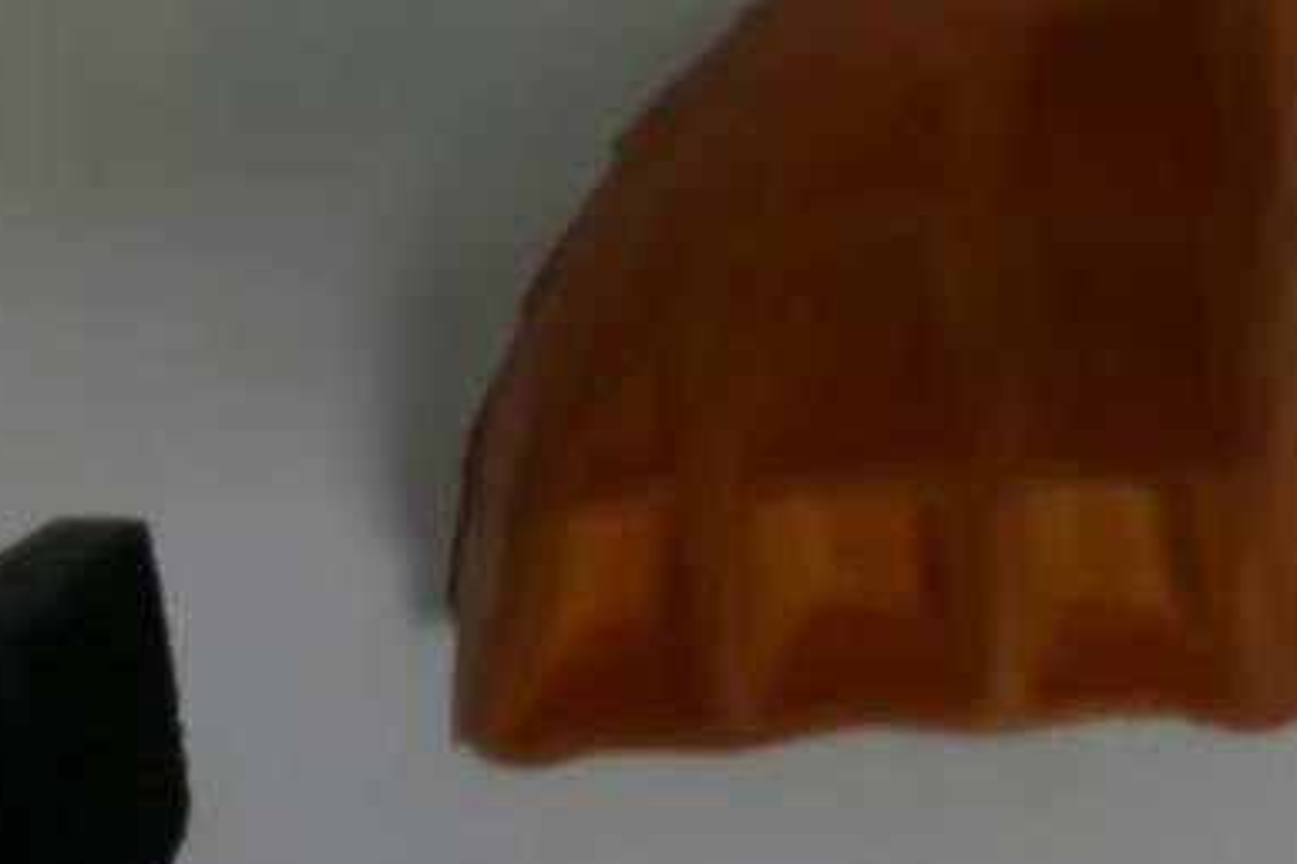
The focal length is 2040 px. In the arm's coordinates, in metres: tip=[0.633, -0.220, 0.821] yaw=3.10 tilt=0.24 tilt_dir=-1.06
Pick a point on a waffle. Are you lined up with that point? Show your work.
Waffle: pixel (945, 331)
Spot straight below the gripper: (1034, 422)
Error right in the image ≈ -0.007 m
Error up in the image ≈ 0.008 m
Image right, in the arm's axes = (cos(yaw), sin(yaw)) = (cos(3.10), sin(3.10)) = (-0.999, 0.042)
Image up, in the arm's axes = (-sin(yaw), cos(yaw)) = (-0.042, -0.999)
Move = error right × image right + error up × image up = -0.007 × (-0.999, 0.042) + 0.008 × (-0.042, -0.999) = (0.007, -0.008) m
Goal = tip + move = (0.633, -0.220) + (0.007, -0.008) = (0.640, -0.228) m
Length of the move = √(0.007² + (-0.008)²) = 0.011 m
Lined up (within 0.02 m)? 0.011 < 0.02, so yes
